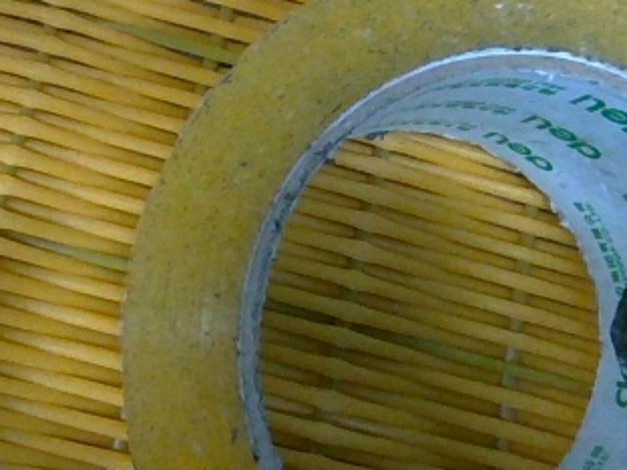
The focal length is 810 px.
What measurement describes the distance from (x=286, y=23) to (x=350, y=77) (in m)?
0.011

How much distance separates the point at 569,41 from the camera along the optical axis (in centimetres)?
11.4

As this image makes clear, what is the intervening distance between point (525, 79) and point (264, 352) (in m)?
0.069

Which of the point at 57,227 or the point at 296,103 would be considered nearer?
the point at 296,103

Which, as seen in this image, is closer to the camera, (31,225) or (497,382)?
(31,225)

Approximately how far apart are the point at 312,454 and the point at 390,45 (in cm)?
8.0

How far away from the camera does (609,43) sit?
116mm

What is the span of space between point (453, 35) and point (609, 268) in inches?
2.68

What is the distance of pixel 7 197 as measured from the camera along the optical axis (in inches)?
5.60

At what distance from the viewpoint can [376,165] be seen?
0.158 m

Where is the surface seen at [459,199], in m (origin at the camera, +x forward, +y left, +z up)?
(0.163, -0.028, 0.007)

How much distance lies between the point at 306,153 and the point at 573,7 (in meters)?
0.044

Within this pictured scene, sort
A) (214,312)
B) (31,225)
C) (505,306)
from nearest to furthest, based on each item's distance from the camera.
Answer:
(214,312) → (31,225) → (505,306)

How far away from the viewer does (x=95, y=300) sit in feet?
0.483

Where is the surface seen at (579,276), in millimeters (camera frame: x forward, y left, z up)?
(167, -51, -8)

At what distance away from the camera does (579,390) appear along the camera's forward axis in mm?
165

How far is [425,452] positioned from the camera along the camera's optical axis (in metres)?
0.159

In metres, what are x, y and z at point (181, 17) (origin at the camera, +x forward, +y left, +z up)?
(0.152, 0.026, 0.042)

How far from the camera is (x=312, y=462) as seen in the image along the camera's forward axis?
0.499ft

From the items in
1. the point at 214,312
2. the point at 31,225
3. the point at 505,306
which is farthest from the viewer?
the point at 505,306

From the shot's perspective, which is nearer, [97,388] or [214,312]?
[214,312]

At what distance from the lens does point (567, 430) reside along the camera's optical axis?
0.164 m
